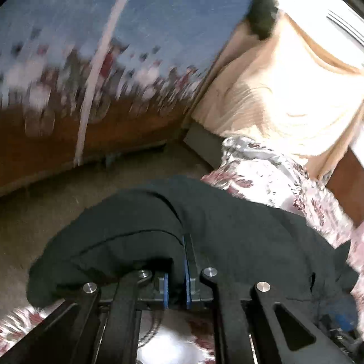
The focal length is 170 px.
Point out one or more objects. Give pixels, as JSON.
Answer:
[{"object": "black jacket", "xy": [150, 224]}]

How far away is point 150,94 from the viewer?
57.5 cm

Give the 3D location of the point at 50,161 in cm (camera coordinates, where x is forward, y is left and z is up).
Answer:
(42.5, 41.0, 7.4)

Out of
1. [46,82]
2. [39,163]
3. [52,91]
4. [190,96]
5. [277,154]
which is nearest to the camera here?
[46,82]

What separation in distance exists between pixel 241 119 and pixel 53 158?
974 millimetres

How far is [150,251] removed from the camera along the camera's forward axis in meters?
0.082

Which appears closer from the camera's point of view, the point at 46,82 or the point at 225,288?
the point at 225,288

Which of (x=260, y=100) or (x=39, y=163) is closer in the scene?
(x=39, y=163)

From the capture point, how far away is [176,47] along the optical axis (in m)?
0.479

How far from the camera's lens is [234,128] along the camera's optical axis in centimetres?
98.9

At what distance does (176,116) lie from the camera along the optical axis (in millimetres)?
835

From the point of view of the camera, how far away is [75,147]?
1.575 ft

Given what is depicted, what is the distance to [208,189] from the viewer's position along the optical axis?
203 mm

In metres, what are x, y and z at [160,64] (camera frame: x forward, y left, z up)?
(0.495, 0.069, 0.406)

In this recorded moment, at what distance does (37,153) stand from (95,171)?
449 millimetres

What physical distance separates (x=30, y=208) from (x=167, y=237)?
2.421ft

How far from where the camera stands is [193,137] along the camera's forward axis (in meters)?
1.305

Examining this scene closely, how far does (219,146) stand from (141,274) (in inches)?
47.81
